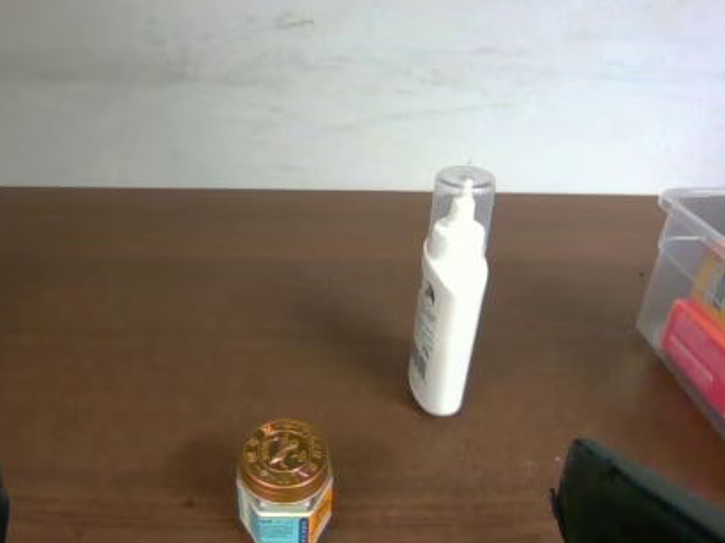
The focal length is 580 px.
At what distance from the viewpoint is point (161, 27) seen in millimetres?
540

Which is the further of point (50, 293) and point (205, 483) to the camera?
point (50, 293)

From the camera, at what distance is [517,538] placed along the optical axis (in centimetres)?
28.4

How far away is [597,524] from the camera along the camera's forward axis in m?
0.088

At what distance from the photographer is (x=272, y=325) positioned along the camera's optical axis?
41.7 centimetres

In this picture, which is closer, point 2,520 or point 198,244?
point 2,520

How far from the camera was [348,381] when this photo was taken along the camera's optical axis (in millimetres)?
371

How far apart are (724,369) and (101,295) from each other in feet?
1.402

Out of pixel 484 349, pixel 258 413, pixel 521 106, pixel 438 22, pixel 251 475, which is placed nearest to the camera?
pixel 251 475

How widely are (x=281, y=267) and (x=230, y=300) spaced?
0.066 metres

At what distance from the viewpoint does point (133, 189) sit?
0.620m

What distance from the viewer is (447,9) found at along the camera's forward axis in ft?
1.805

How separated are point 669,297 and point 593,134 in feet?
0.872

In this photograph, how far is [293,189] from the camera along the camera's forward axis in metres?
0.635

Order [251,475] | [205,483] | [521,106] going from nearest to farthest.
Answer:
[251,475] < [205,483] < [521,106]

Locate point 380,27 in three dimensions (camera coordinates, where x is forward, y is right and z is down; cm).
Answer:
(55.4, 1.5, -23.5)

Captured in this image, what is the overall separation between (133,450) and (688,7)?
1.978 ft

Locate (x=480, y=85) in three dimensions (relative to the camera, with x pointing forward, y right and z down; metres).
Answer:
(0.588, 0.115, -0.185)

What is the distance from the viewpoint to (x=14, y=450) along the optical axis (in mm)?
299

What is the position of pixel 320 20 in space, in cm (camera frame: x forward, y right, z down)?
(54.7, -4.2, -24.1)

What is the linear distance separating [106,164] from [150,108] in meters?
0.086

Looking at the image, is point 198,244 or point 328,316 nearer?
point 328,316

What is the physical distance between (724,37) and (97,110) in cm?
61.8
